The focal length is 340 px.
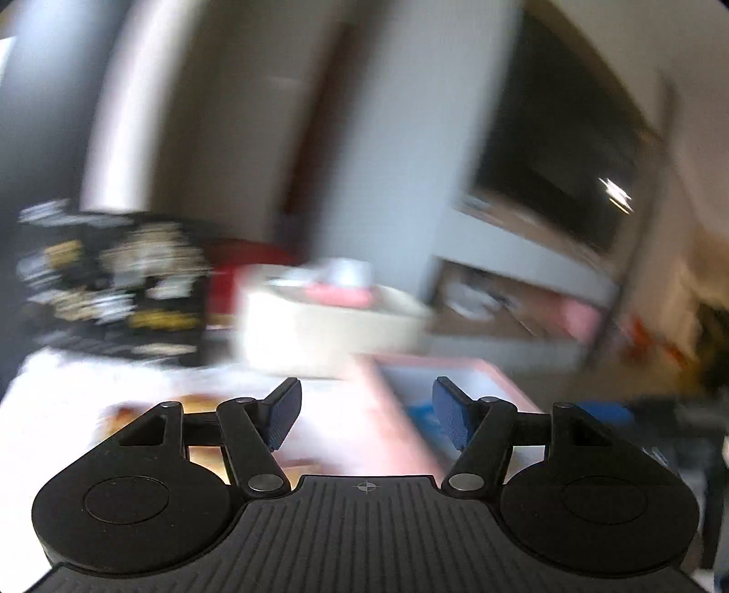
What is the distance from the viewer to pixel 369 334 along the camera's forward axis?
389 millimetres

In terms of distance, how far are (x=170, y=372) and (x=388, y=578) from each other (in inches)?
13.57

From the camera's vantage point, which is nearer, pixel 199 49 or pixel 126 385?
pixel 126 385

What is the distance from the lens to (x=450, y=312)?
1.712 metres

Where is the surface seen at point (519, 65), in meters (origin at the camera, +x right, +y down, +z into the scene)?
(0.682, -1.047, 1.134)

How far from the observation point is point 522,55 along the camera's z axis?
1.114m

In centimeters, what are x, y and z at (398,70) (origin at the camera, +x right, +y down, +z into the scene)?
(10.6, -74.6, 91.8)

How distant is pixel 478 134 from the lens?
111.0cm

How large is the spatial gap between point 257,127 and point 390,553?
2.945 feet

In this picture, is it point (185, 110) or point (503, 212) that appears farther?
point (503, 212)

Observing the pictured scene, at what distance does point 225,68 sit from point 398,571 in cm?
90.1

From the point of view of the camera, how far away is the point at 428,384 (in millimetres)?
402

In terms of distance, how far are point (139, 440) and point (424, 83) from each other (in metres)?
1.202

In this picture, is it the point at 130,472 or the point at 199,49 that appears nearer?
the point at 130,472

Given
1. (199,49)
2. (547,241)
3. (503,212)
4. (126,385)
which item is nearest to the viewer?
(126,385)

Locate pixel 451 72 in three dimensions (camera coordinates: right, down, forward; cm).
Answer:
(29.9, -79.7, 97.0)

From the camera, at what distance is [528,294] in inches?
79.61

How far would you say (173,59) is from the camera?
0.316 meters

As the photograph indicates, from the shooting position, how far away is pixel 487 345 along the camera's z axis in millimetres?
1651

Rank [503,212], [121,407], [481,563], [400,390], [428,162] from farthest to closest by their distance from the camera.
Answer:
[503,212] > [428,162] > [400,390] > [121,407] > [481,563]

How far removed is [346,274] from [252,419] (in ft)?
1.129

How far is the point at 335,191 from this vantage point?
1.034 metres

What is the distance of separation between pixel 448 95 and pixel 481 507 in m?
1.241
